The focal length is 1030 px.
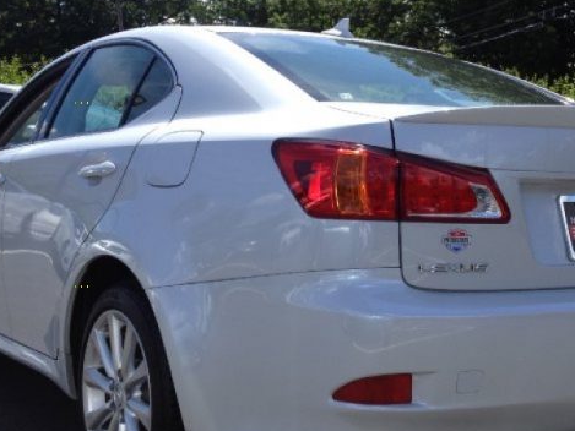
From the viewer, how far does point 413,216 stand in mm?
2782

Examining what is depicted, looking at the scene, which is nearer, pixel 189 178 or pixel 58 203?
pixel 189 178

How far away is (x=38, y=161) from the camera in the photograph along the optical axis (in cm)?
418

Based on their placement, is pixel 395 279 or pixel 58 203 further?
pixel 58 203

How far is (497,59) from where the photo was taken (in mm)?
37763

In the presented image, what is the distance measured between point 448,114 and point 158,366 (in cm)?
115

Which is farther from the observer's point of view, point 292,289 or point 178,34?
point 178,34

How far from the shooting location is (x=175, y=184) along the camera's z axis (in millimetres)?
3209

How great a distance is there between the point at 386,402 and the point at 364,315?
0.78 ft

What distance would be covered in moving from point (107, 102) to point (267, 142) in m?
1.25

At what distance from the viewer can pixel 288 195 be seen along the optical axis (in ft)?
9.37

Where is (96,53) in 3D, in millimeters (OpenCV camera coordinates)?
(-789, -671, 4306)

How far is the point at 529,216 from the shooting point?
9.62 ft

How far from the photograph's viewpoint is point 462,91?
368 centimetres

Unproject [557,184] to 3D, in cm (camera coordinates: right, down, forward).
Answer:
(79, -9, 300)

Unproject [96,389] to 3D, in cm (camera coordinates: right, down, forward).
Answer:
(-66, 61, 362)

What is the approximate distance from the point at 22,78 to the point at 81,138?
16222mm

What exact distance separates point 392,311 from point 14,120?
9.34 feet

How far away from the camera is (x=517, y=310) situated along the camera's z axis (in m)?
2.80

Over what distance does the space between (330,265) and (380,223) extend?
6.9 inches

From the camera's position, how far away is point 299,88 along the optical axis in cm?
327
